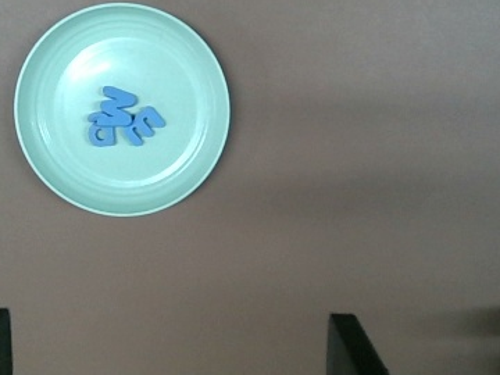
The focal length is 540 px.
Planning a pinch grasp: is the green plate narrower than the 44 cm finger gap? Yes.
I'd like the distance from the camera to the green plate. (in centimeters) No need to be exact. Approximately 52 cm.
